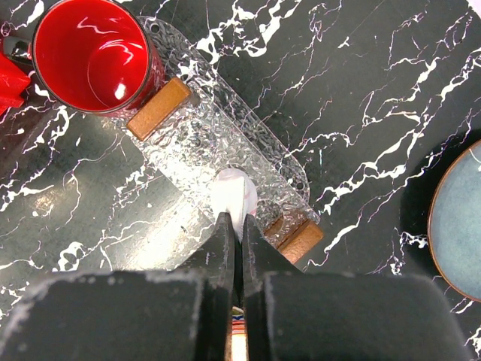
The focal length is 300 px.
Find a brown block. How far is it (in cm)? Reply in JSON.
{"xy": [174, 93], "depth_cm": 23.8}
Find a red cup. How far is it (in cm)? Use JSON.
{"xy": [95, 59], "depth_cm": 29.2}
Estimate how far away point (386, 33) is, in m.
0.325
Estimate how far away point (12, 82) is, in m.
0.279
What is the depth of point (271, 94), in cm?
32.5
